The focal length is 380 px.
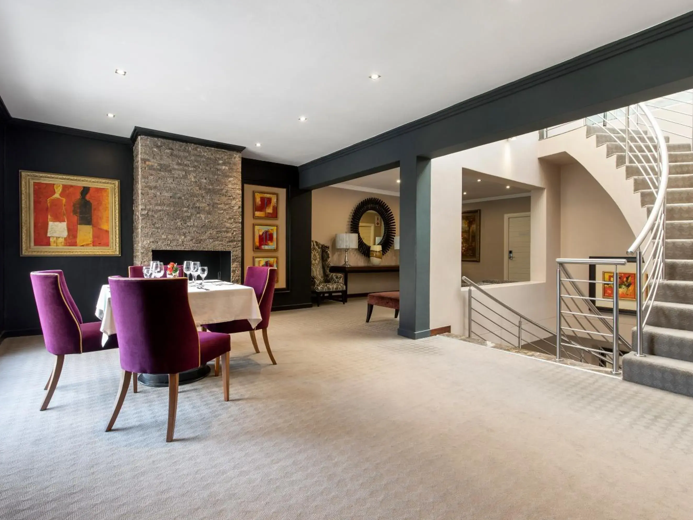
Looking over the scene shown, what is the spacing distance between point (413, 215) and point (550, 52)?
2.08 meters

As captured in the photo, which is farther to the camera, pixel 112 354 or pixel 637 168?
pixel 637 168

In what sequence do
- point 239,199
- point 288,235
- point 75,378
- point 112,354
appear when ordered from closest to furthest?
point 75,378, point 112,354, point 239,199, point 288,235

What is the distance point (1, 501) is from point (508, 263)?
954cm

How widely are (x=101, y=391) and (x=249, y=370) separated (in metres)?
1.13

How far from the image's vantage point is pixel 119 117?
4348mm

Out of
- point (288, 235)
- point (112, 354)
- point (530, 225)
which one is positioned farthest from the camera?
point (530, 225)

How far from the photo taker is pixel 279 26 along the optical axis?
8.57 feet

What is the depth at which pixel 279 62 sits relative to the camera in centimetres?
309

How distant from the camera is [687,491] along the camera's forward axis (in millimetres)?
1751

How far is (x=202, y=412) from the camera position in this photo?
247 centimetres

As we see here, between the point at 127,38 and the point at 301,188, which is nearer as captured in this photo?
the point at 127,38

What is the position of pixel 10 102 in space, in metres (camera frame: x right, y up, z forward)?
(-3.59, 1.68, 3.90)

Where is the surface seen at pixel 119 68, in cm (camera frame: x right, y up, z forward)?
(-193, 163, 316)

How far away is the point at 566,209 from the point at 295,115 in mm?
5441

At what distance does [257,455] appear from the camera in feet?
6.44

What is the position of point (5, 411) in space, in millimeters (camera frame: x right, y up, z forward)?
(-2245, -995, 2406)

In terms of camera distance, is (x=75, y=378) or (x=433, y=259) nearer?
(x=75, y=378)

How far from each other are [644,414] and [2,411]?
4.18 metres

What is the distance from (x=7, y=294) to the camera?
4456 mm

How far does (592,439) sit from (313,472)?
1.58 m

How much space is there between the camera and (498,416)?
8.19 feet

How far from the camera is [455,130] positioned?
404cm
